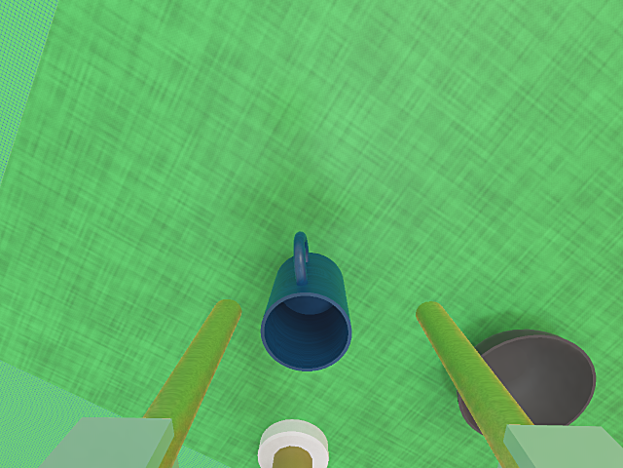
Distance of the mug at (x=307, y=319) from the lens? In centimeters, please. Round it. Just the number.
34

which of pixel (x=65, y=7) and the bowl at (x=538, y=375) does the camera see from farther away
bowl at (x=538, y=375)

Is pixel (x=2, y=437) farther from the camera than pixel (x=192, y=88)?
yes

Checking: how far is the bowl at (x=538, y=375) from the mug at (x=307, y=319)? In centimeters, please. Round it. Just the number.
28

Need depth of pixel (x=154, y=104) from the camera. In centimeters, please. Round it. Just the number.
29

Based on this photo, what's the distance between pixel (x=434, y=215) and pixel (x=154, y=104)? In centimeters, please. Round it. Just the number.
29

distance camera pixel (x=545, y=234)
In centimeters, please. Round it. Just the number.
32

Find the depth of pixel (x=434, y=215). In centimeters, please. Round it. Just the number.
31

